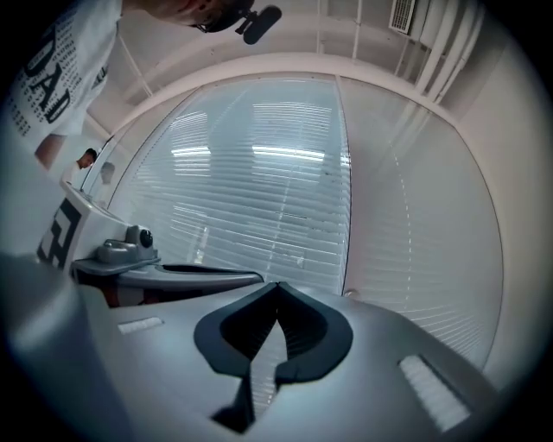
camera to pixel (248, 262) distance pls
Depth: 27.5 cm.

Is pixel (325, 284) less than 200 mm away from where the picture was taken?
No

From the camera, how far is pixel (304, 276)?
25.3 cm from the camera.

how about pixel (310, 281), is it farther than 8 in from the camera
Yes

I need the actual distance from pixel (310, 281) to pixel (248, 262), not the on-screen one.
Estimated: 13.9 cm.

